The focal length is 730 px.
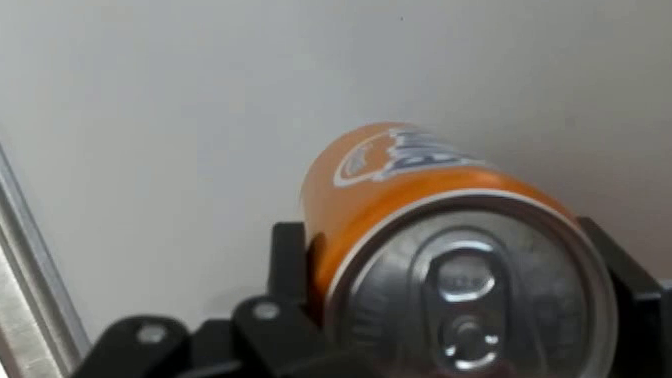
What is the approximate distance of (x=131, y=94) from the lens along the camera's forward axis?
0.270 meters

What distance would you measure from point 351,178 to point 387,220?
0.032 m

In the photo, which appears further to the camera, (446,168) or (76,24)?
(76,24)

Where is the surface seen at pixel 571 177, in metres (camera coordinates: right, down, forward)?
(0.095, -0.005, 0.303)

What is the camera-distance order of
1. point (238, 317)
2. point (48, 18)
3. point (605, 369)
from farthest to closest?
point (48, 18), point (605, 369), point (238, 317)

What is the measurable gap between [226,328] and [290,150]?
162 mm

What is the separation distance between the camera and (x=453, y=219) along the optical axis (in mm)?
142

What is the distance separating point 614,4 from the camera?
0.288 m

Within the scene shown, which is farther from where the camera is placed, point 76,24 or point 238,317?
point 76,24

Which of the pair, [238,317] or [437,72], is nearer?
[238,317]

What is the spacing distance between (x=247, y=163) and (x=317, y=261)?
143mm

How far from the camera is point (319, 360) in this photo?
0.339ft

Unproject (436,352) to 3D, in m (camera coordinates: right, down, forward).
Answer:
(0.019, 0.032, 0.144)

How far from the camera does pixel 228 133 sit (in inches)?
10.97

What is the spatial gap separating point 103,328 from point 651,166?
23.1 cm

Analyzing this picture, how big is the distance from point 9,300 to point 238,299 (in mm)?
87

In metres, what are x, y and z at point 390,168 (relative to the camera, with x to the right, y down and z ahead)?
(0.012, -0.004, 0.160)

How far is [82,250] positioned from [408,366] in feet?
0.582

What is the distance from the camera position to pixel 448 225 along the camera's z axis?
0.465 feet

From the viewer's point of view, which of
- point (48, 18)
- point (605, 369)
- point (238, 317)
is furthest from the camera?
point (48, 18)

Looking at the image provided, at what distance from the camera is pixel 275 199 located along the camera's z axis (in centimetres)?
28.7

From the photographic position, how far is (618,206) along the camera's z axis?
0.309 m

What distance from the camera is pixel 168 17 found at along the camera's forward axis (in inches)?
10.46
